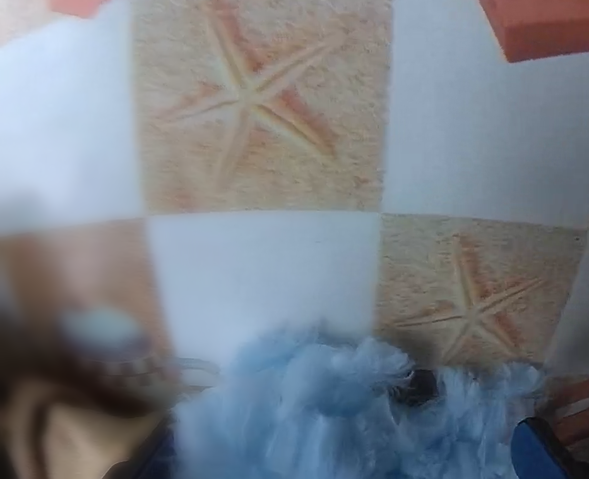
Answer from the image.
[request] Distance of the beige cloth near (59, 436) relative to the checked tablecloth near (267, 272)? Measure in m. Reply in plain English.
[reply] Measured point to point, the checked tablecloth near (267, 272) and the beige cloth near (59, 436) are 0.09m apart.
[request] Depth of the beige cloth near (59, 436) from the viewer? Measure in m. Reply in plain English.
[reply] The distance from the camera to the beige cloth near (59, 436) comes out to 0.10m.
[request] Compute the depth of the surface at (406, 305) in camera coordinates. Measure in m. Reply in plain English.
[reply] The surface at (406, 305) lies at roughly 0.11m from the camera.
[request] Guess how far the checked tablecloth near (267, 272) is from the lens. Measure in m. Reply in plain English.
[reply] Along the camera's viewing axis, the checked tablecloth near (267, 272) is 0.11m out.
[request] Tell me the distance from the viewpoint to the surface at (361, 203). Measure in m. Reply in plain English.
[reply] The surface at (361, 203) has a depth from the camera of 0.10m.
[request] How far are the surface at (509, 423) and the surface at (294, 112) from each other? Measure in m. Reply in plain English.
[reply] The straight-line distance between the surface at (509, 423) and the surface at (294, 112) is 0.12m.
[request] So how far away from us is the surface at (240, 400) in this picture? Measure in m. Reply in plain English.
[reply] The distance between the lens and the surface at (240, 400) is 0.11m.
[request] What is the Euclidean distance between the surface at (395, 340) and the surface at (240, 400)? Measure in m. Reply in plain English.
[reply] Taking depth into account, the surface at (395, 340) and the surface at (240, 400) are 0.05m apart.
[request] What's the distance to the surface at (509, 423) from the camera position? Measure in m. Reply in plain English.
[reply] The distance from the camera to the surface at (509, 423) is 0.10m.
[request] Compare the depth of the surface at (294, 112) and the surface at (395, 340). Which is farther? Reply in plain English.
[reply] In this photo, of the surface at (294, 112) and the surface at (395, 340), the more distant one is the surface at (395, 340).
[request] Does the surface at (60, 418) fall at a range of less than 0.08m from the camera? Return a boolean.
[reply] false
